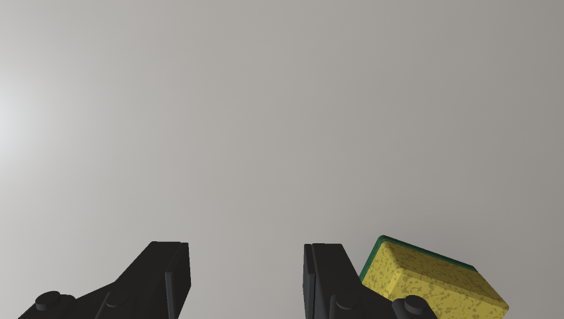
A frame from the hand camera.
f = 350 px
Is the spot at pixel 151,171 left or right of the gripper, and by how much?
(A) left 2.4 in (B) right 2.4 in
(A)
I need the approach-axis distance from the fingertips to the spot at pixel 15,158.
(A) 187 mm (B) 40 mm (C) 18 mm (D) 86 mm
(D)
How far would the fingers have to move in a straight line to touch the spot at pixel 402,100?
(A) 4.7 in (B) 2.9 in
(A)
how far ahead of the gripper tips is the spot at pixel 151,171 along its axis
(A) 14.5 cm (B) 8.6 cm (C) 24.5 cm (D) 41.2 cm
(B)
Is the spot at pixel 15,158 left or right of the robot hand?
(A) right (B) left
(B)
